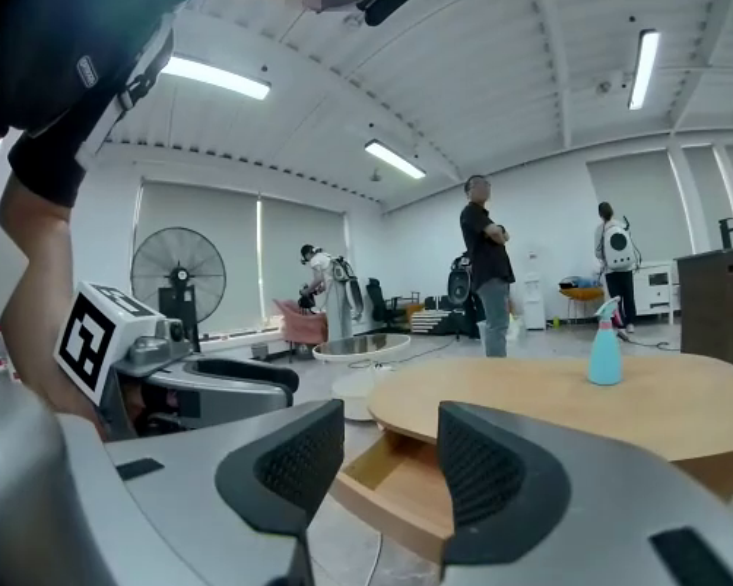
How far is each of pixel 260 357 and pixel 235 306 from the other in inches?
32.29

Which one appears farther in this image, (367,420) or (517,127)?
(517,127)

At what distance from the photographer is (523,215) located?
113.03 inches

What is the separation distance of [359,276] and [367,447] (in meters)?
3.934

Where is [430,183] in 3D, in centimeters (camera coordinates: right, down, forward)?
(119.8, -214.9, 389.6)

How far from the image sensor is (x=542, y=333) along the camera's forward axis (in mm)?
2331

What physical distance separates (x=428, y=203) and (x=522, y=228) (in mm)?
1856

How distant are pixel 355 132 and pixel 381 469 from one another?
3194 millimetres

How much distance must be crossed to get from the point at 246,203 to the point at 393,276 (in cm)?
316.6

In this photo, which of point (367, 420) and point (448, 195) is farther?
point (448, 195)

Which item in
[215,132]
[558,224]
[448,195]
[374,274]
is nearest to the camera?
[215,132]

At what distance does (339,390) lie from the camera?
3.891 ft

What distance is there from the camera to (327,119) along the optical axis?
2207 millimetres

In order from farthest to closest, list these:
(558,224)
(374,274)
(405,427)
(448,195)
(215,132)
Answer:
(374,274)
(448,195)
(558,224)
(215,132)
(405,427)

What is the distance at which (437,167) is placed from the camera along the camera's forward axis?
10.006 ft

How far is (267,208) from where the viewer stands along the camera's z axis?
130.07 inches

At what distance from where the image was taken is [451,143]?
2693 millimetres

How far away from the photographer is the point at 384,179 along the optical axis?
3.741 meters

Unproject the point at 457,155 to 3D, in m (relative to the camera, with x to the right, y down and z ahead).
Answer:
(1.402, -2.206, 2.971)

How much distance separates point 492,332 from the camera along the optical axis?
1.358 m

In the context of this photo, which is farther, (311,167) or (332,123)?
(311,167)

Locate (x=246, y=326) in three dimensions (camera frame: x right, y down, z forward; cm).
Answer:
(-175.2, 47.9, 301.8)

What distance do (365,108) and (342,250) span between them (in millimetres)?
2592
